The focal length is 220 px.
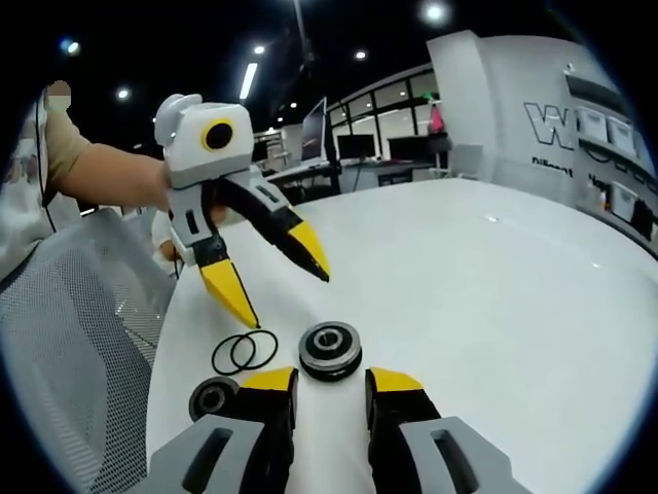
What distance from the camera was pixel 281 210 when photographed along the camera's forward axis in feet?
0.548

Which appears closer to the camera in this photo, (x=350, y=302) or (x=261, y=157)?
(x=350, y=302)

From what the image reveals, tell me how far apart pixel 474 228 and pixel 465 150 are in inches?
77.41

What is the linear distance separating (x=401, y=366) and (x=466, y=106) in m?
2.339

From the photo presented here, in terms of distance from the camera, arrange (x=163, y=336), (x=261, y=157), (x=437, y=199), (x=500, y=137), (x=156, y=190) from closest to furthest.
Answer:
(x=156, y=190) < (x=163, y=336) < (x=437, y=199) < (x=500, y=137) < (x=261, y=157)

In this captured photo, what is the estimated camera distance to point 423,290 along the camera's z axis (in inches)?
7.89

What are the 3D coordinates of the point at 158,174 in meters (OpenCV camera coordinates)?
(-0.164, -0.082, 0.146)

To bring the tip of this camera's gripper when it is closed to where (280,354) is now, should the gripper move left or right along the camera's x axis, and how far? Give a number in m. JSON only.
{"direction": "left", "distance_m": 0.044}

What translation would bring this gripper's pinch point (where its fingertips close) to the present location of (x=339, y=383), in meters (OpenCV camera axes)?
(0.001, 0.019, 0.003)

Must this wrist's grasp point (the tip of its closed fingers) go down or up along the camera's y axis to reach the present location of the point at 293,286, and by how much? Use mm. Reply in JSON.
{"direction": "up", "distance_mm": 33}

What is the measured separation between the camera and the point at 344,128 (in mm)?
3852

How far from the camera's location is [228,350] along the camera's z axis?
0.162 metres

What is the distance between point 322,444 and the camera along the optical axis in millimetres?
91

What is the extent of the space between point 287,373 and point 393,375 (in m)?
0.052

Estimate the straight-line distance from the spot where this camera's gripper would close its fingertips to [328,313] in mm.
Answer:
70

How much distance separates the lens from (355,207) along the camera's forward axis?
1.638 ft

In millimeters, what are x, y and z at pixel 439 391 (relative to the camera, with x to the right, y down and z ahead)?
(68, 83, 108)

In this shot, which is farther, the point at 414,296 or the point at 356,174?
the point at 356,174

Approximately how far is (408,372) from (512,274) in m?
0.184

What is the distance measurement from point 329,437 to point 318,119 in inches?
32.29

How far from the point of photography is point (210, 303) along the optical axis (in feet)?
0.749

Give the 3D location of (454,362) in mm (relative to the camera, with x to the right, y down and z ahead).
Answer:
(86, 72, 123)

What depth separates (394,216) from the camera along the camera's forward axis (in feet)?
1.336

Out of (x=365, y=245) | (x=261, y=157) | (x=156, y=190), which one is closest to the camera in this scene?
(x=156, y=190)

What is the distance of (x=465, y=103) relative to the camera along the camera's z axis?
1.377 meters

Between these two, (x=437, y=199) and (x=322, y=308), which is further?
(x=437, y=199)

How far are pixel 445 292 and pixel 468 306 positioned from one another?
0.093 ft
